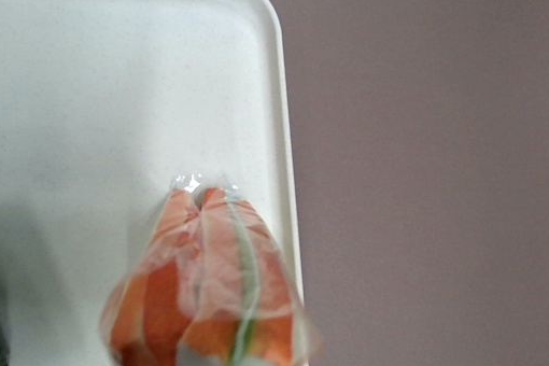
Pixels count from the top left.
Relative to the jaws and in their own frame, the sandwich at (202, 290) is 1 mm left, 32 mm up and 27 mm back.
